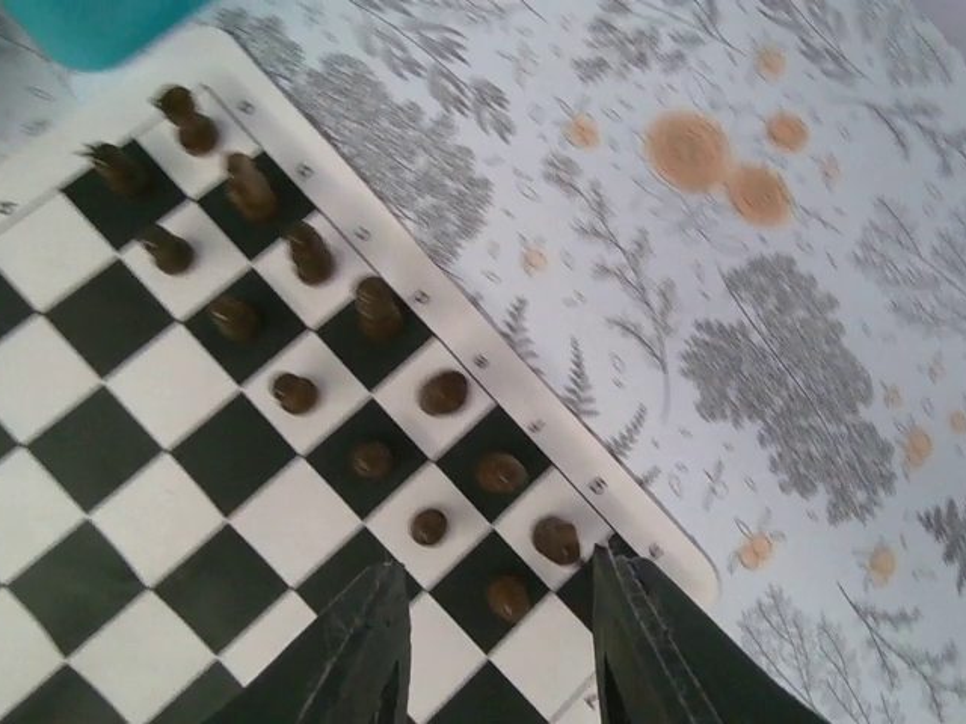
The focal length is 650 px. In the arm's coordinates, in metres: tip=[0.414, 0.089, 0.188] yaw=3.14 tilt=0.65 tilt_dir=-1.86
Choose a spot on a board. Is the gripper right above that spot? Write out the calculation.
Board: at (119, 521)
Spot straight below the gripper: (436, 524)
Offset right in the image ≈ -0.122 m
Offset up in the image ≈ 0.003 m
Image right, in the arm's axes = (cos(yaw), sin(yaw)) = (cos(3.14), sin(3.14)) = (-1.000, 0.002)
Image up, in the arm's axes = (-sin(yaw), cos(yaw)) = (-0.002, -1.000)
Move = offset right * image right + offset up * image up = -0.122 * (-1.000, 0.002) + 0.003 * (-0.002, -1.000) = (0.122, -0.003) m
Target = tip + move = (0.414, 0.089) + (0.122, -0.003) = (0.536, 0.086) m
Distance to move = sqrt(0.122^2 + (-0.003)^2) = 0.122 m
Lined up (within 0.02 m)? 0.122 >= 0.02, so no
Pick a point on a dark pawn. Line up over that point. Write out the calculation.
Dark pawn: at (554, 536)
Spot straight below the gripper: (436, 524)
Offset right in the image ≈ 0.049 m
Offset up in the image ≈ -0.006 m
Image right, in the arm's axes = (cos(yaw), sin(yaw)) = (cos(3.14), sin(3.14)) = (-1.000, 0.002)
Image up, in the arm's axes = (-sin(yaw), cos(yaw)) = (-0.002, -1.000)
Move = offset right * image right + offset up * image up = 0.049 * (-1.000, 0.002) + (-0.006) * (-0.002, -1.000) = (-0.049, 0.006) m
Target = tip + move = (0.414, 0.089) + (-0.049, 0.006) = (0.365, 0.095) m
Distance to move = sqrt((-0.049)^2 + 0.006^2) = 0.049 m
Lined up before moving (within 0.02 m)? 0.049 >= 0.02, so no
